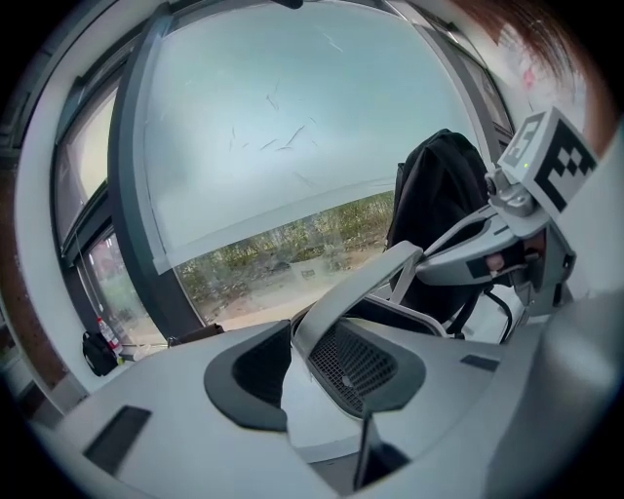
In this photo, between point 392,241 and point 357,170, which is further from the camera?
point 357,170

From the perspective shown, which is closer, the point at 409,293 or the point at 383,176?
the point at 409,293

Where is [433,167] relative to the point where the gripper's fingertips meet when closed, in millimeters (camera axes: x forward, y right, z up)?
(93, 208, 199)

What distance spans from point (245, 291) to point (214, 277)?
112 millimetres

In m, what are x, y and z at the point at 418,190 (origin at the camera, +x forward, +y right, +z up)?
(0.235, 0.199, 0.108)

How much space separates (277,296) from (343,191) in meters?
0.392

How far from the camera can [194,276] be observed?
401 mm

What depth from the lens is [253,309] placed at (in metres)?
0.463

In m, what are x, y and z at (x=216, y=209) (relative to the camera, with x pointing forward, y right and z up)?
(0.364, -0.271, 0.108)

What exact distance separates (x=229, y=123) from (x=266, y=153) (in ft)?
0.514

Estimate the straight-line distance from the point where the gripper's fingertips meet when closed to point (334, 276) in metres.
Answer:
0.381

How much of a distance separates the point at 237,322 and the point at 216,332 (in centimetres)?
17.9

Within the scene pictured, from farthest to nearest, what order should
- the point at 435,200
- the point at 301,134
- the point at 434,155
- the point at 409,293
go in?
1. the point at 301,134
2. the point at 409,293
3. the point at 435,200
4. the point at 434,155

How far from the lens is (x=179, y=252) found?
0.364 m

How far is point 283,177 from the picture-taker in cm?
37.6

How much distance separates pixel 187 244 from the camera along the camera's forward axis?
0.365 metres

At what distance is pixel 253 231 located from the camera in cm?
39.2

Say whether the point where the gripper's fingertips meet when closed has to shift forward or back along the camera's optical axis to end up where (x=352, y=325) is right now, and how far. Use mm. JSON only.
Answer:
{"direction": "back", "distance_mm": 27}

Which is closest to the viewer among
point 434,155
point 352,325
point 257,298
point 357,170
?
point 352,325

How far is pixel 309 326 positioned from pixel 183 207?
48.6 cm

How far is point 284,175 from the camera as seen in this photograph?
0.376 m

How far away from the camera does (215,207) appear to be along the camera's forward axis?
0.362 m

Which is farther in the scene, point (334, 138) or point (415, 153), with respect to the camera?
point (334, 138)

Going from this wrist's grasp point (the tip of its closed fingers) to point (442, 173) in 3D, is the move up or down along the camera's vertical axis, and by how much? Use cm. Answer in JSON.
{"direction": "up", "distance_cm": 19.1}

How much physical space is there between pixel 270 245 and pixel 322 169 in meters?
0.266

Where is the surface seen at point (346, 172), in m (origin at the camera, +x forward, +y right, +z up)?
(0.400, 0.097, 0.219)

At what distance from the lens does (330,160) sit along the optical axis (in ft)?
1.264
